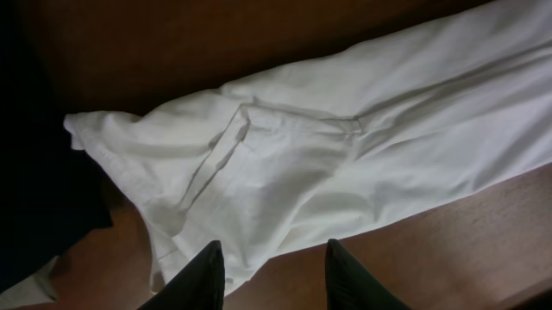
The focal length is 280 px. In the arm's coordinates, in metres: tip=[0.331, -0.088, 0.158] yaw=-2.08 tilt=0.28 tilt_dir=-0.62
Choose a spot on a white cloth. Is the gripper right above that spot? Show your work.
White cloth: at (282, 162)
Where the gripper would land: (269, 161)
Gap right in the image ≈ 0.011 m
Gap up in the image ≈ -0.002 m
Image right, in the arm's axes = (cos(yaw), sin(yaw)) = (cos(-2.08), sin(-2.08)) = (-0.487, -0.873)
Image up, in the arm's axes = (-sin(yaw), cos(yaw)) = (0.873, -0.487)
Move = gap right * image right + gap up * image up = 0.011 * (-0.487, -0.873) + (-0.002) * (0.873, -0.487) = (-0.007, -0.009) m
Goal = tip + move = (0.331, -0.088) + (-0.007, -0.009) = (0.324, -0.097) m
Length of the move = sqrt((-0.007)^2 + (-0.009)^2) = 0.011 m
Lined up (within 0.02 m)? 0.011 < 0.02, so yes
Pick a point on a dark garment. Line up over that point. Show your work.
Dark garment: at (54, 209)
Where the gripper would land: (269, 161)
Gap right in the image ≈ -0.164 m
Gap up in the image ≈ -0.030 m
Image right, in the arm's axes = (cos(yaw), sin(yaw)) = (cos(-2.08), sin(-2.08)) = (-0.487, -0.873)
Image up, in the arm's axes = (-sin(yaw), cos(yaw)) = (0.873, -0.487)
Move = gap right * image right + gap up * image up = -0.164 * (-0.487, -0.873) + (-0.030) * (0.873, -0.487) = (0.054, 0.158) m
Goal = tip + move = (0.331, -0.088) + (0.054, 0.158) = (0.385, 0.070) m
Length of the move = sqrt(0.054^2 + 0.158^2) = 0.167 m
Lined up already (within 0.02 m)? 0.167 >= 0.02, so no
